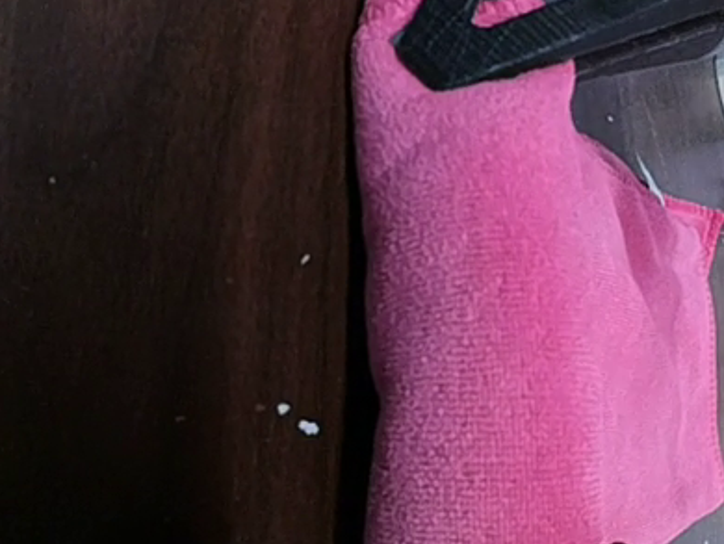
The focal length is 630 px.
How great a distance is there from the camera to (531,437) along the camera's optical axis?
0.308 ft

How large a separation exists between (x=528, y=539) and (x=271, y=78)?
0.309 ft

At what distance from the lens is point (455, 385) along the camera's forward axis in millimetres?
99

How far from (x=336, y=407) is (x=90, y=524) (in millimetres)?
54

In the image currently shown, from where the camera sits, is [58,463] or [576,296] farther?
[576,296]

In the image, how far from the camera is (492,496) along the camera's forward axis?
0.297ft

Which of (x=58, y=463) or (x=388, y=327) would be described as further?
(x=388, y=327)

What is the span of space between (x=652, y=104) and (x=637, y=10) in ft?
0.697

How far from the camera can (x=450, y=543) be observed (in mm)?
89

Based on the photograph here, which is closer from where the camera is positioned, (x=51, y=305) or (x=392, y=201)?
(x=51, y=305)

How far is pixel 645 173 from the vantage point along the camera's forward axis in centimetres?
26.4

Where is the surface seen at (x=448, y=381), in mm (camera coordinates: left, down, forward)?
(-14, 18, 99)

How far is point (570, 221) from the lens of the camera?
0.362 ft

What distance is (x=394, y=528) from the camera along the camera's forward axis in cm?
9.5

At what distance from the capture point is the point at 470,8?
115 mm

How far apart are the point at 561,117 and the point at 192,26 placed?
72 millimetres

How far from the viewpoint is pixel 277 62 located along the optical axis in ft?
0.393

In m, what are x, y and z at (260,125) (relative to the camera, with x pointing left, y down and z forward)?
(0.019, -0.027, 0.116)

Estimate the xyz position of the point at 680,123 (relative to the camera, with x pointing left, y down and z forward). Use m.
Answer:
(-0.185, -0.086, 0.327)

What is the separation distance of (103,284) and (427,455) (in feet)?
0.186

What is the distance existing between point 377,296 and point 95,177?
5.3 cm
